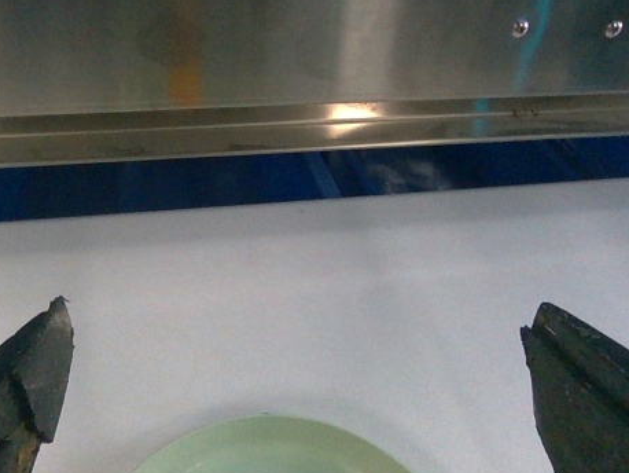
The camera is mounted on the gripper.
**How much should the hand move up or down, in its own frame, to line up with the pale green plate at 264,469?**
It's 17.3cm down.

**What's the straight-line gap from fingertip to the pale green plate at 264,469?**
I'd put it at 19.6cm.

